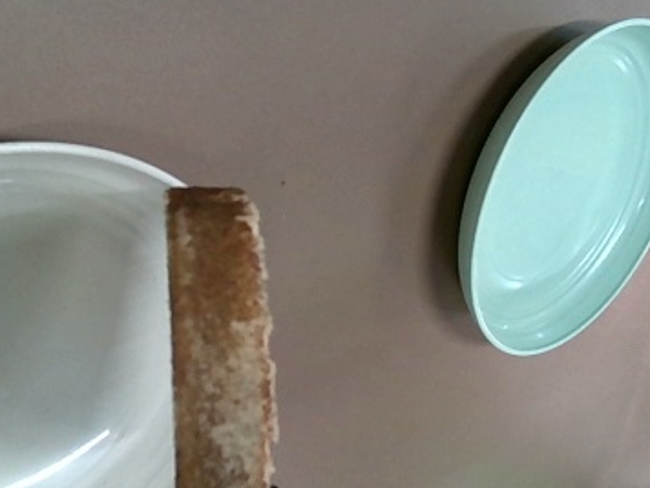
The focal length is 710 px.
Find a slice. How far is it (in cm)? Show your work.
Location: (223, 417)
Edge pixels: (174, 437), (277, 435)
Size in pixels = √((277 − 174)² + (437 − 435)²) = 103 px
Real size ≈ 1.8 cm
Depth = focal length × real size / size in pixels = 710 × 1.8 / 103 = 12.4 cm
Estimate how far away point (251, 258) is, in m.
0.136
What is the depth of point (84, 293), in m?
0.254
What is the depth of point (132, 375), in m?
0.279
